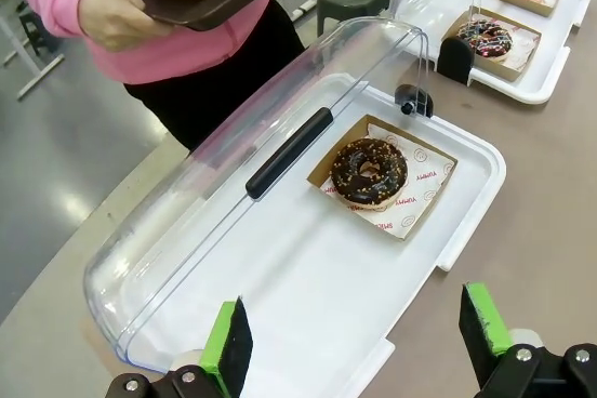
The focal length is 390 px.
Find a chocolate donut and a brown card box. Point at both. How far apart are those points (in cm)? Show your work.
Chocolate donut: at (369, 171), depth ~ 48.0 cm
Brown card box: at (489, 65), depth ~ 56.5 cm
Gap across the image ~ 25.9 cm
Depth gap = 56.5 - 48.0 = 8.5 cm
Straight-line distance = sqrt(gap across the image**2 + depth gap**2) = sqrt(25.9**2 + 8.5**2) = 27.3 cm
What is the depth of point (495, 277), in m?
0.425
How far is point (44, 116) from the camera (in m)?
2.084
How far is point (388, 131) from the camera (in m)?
0.514
